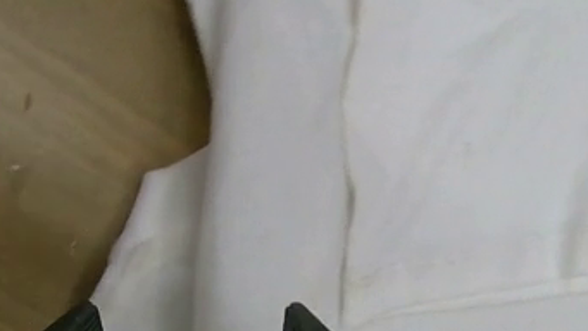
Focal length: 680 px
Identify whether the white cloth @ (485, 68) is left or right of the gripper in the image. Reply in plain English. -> Relative to the end effector, the white cloth @ (485, 68) falls on the right.
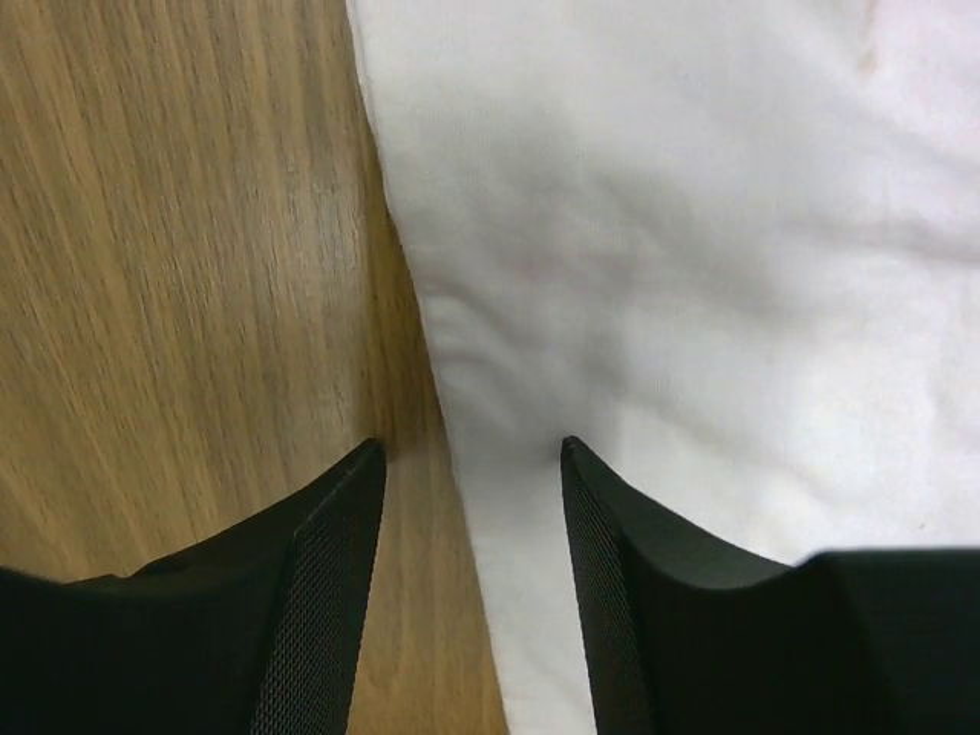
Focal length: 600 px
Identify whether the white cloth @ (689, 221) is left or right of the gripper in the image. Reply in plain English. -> Relative to the end effector, the white cloth @ (689, 221) falls on the right.
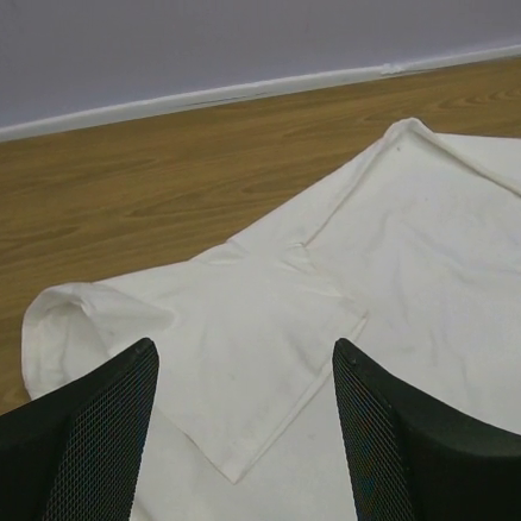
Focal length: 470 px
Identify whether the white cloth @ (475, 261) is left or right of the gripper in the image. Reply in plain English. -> Relative to the end effector, the white cloth @ (475, 261) falls on the right.
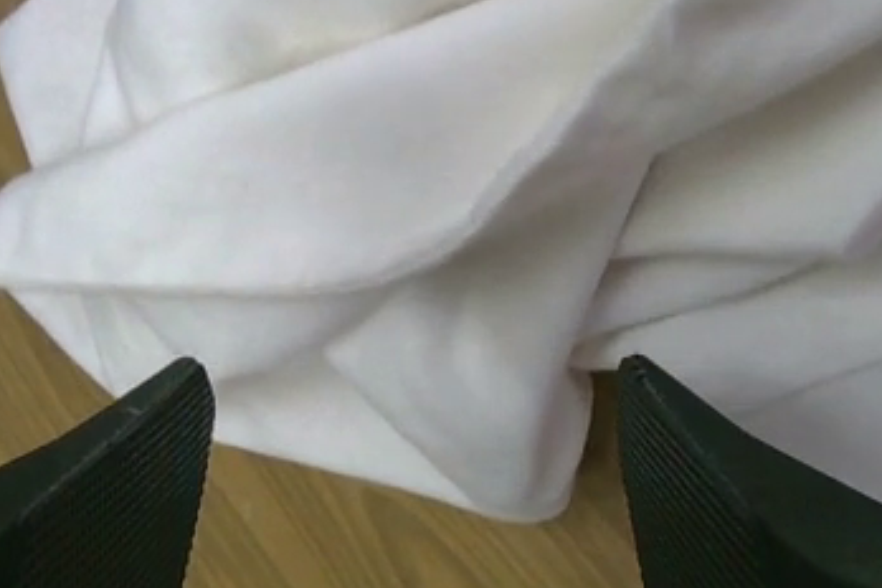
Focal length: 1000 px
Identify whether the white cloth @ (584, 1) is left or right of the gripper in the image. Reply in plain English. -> Relative to the end effector, the white cloth @ (584, 1) falls on the right.
